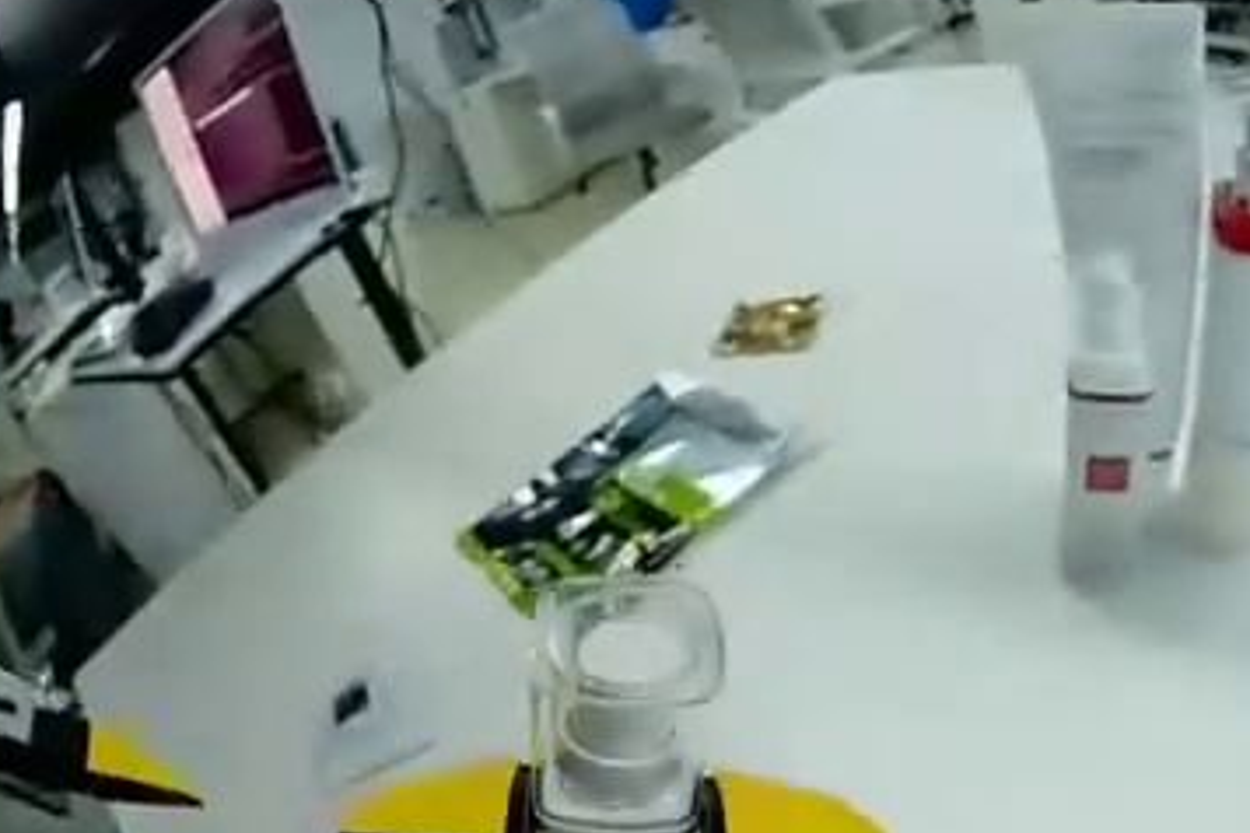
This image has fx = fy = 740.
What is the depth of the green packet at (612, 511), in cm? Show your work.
Physical size ~ 15.5 cm
Edges: (504, 596), (747, 406)
Size in pixels = sqrt((747 - 504)**2 + (596 - 406)**2) = 308 px
Distance from the camera = focal length * physical size / size in pixels = 740 * 15.5 / 308 = 37.2 cm
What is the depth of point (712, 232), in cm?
60.7
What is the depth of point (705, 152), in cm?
246.3
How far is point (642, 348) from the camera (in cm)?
47.8
